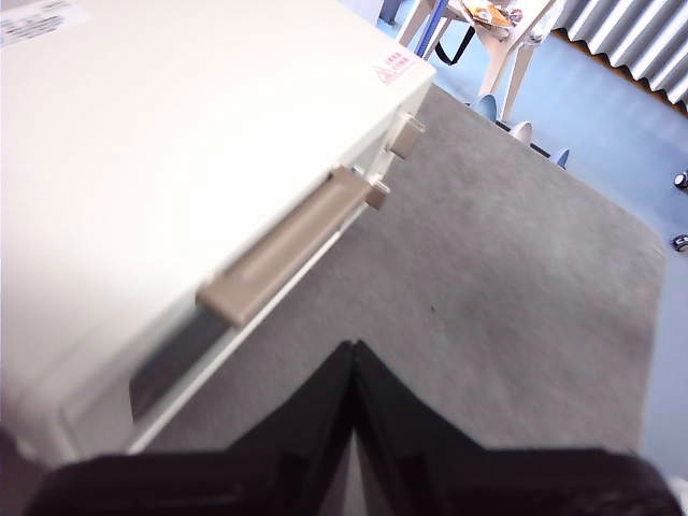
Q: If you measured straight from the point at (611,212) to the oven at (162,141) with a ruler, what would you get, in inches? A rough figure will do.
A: 27 inches
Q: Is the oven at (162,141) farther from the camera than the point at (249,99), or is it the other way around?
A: the point at (249,99)
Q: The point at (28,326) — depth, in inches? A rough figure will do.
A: 8 inches
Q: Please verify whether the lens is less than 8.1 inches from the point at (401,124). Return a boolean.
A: false
